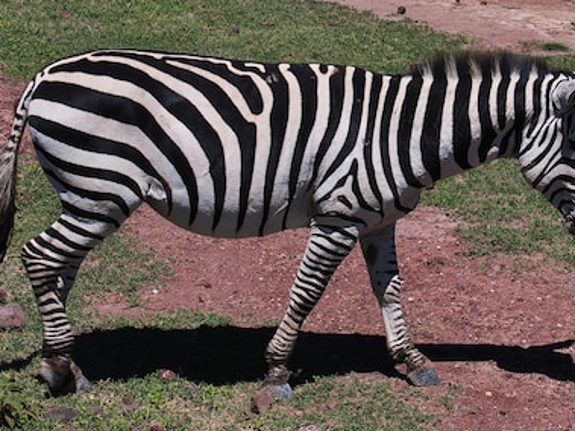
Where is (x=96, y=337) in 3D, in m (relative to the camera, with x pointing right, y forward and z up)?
(-1.28, 7.96, -0.82)

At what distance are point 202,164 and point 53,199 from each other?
3625mm

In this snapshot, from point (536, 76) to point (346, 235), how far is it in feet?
4.87

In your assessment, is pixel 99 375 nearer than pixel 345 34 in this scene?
Yes

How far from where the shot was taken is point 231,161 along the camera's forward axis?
6905 millimetres

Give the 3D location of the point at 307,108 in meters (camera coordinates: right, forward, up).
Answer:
(0.12, 7.06, 0.64)

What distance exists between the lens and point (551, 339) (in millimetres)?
8095

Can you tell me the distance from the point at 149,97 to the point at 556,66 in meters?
9.04

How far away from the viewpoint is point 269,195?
6982 millimetres

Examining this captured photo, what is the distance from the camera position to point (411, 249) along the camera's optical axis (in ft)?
31.2

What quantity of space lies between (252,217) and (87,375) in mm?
1480

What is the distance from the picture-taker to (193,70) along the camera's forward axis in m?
7.08

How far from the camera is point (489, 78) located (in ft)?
23.5

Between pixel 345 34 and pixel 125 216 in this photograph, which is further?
pixel 345 34

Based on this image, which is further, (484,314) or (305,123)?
(484,314)

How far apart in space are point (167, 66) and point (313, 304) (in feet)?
5.52

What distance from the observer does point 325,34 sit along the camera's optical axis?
15.2m

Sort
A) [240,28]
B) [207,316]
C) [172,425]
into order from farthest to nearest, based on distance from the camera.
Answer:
[240,28]
[207,316]
[172,425]

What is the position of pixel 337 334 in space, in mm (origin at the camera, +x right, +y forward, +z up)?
(349, 8250, -830)

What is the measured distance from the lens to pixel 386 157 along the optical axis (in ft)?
23.0

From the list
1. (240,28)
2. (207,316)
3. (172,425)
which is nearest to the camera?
(172,425)

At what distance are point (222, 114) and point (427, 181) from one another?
50.8 inches

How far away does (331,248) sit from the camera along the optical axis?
7057 millimetres
